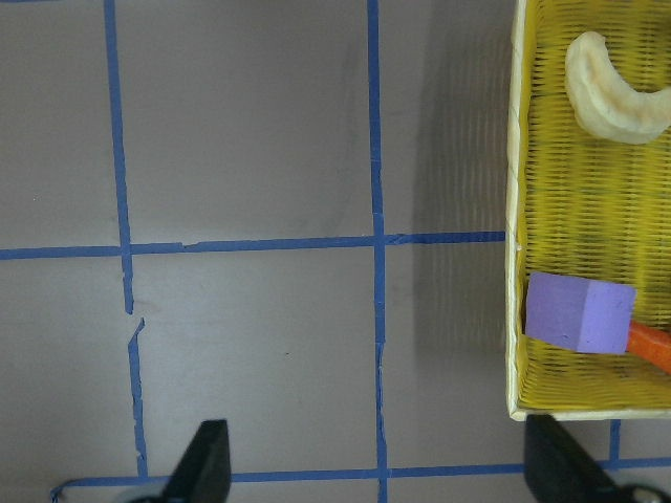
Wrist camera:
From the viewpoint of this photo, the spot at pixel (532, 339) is four hundred sixty-eight millimetres away.
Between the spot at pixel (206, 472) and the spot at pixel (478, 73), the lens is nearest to the spot at pixel (206, 472).
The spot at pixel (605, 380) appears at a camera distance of four hundred sixty-one millimetres.
